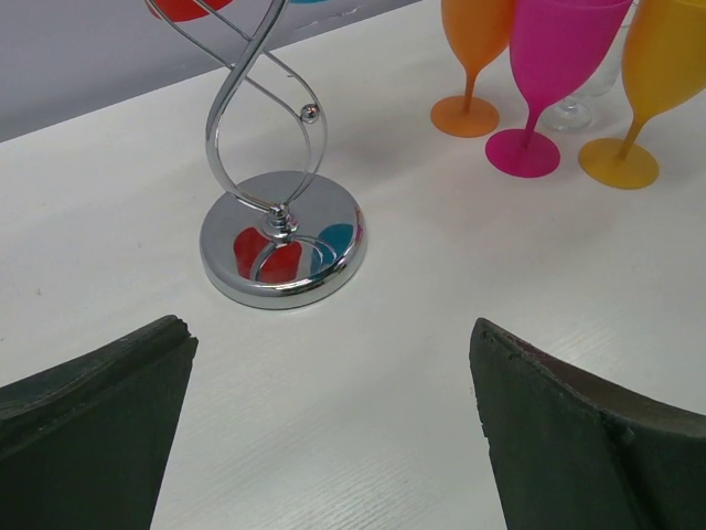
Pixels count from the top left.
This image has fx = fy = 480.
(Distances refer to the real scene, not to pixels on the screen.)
How far do you reckon the spot at (302, 290) is from the spot at (683, 255)? Roughly is fine. Use a full sentence.
A string stretched from the spot at (302, 290) to the spot at (683, 255) would measure 33 centimetres.
What distance is the spot at (302, 290) from the camera at? Roughly is fine. Use a full sentence.
Relative to the camera, the spot at (302, 290) sits at a depth of 38 centimetres.
What margin of depth does the spot at (699, 97) have over the spot at (609, 39)? Roughly is fine. Use a full sentence.
Taking the spot at (609, 39) as the reference, the spot at (699, 97) is farther away by 18 centimetres.
